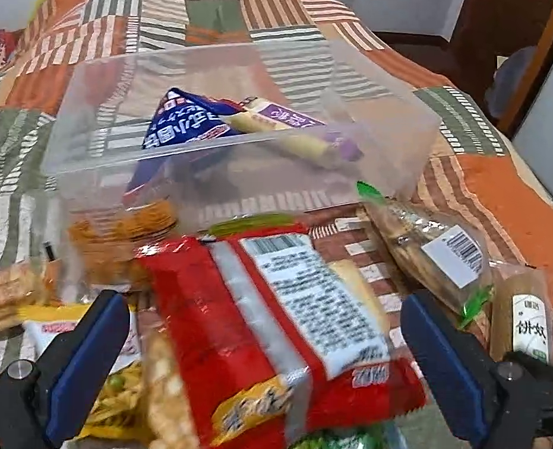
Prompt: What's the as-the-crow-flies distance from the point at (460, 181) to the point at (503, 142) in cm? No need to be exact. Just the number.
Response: 12

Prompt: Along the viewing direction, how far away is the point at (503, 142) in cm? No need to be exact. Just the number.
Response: 36

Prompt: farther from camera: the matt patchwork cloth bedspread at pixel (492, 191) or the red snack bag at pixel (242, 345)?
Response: matt patchwork cloth bedspread

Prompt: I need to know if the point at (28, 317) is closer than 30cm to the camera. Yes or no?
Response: Yes

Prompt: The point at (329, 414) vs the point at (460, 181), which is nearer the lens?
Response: point at (329, 414)

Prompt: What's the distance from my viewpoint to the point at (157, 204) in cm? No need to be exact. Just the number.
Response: 19

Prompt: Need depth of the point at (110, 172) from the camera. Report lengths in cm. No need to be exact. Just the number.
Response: 18

